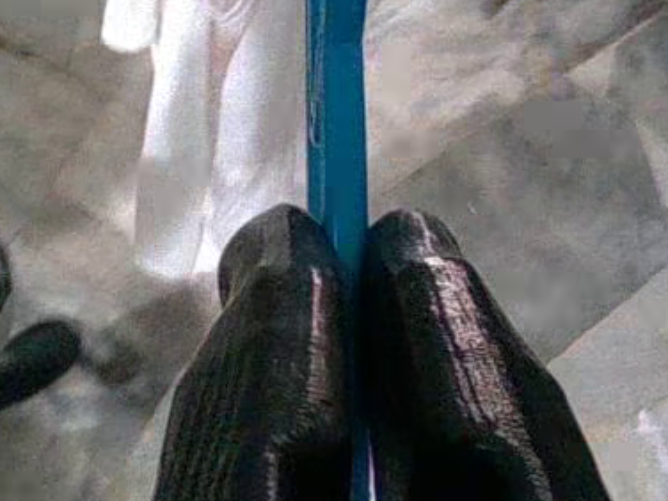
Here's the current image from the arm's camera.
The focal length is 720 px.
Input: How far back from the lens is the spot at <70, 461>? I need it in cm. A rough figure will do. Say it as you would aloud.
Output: seventy-one centimetres
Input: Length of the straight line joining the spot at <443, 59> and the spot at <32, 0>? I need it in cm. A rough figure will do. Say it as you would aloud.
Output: fifty-five centimetres
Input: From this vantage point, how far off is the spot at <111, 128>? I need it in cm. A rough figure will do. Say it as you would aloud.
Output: eighty-seven centimetres
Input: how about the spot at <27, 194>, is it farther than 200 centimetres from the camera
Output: nope
